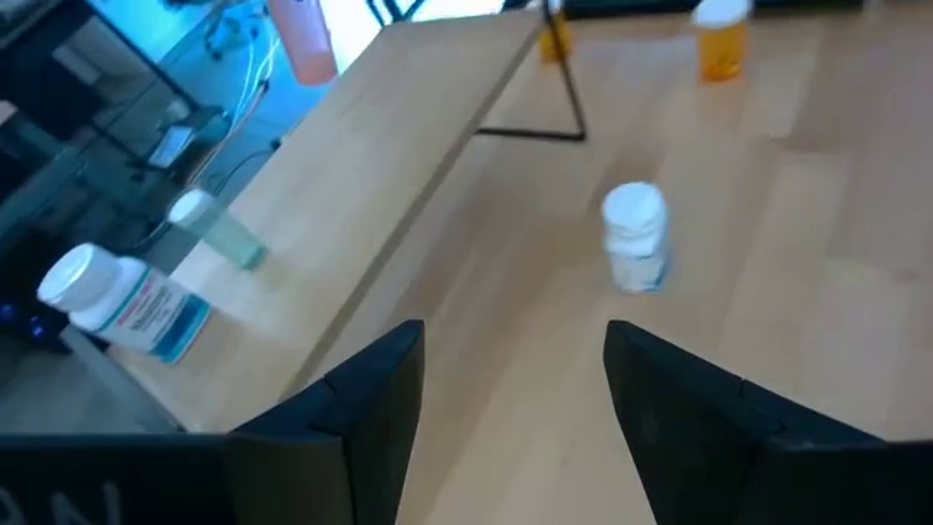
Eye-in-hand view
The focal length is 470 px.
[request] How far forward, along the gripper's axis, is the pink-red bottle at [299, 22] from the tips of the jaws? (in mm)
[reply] About 156mm.
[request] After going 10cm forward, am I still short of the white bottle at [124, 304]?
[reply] Yes.
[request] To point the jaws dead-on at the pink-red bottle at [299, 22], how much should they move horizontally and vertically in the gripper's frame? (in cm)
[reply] 9.3cm left, then 8.9cm up.
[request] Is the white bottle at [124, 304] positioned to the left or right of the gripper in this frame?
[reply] Left.
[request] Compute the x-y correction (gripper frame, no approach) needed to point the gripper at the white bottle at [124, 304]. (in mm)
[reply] 225mm left, then 65mm down.
